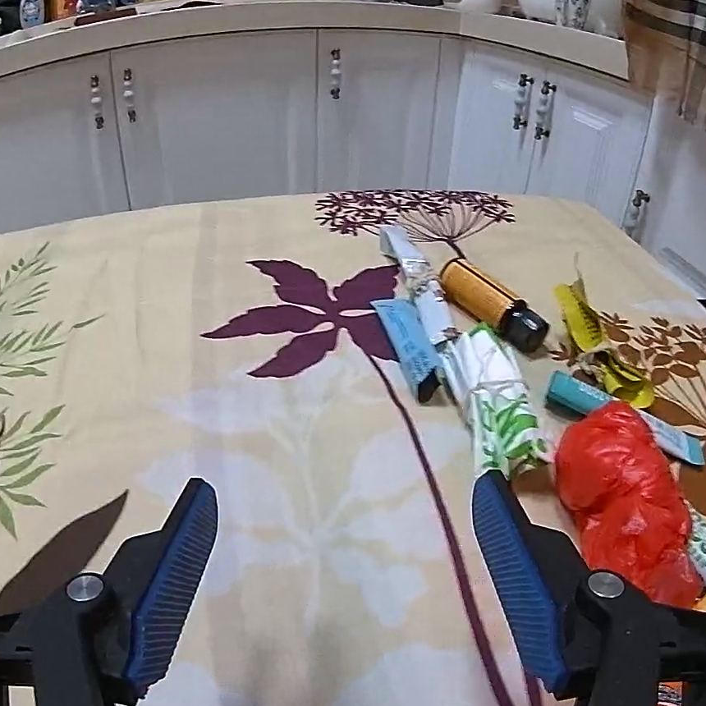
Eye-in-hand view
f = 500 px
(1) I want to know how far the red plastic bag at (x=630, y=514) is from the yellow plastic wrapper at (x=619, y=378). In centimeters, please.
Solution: 10.9 centimetres.
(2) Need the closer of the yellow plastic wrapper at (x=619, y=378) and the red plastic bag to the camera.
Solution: The red plastic bag.
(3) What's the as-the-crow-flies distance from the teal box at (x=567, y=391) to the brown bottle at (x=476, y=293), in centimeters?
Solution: 8.0 centimetres.
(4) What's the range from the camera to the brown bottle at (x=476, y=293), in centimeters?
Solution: 26.9 centimetres.
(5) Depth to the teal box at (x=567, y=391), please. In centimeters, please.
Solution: 21.4 centimetres.
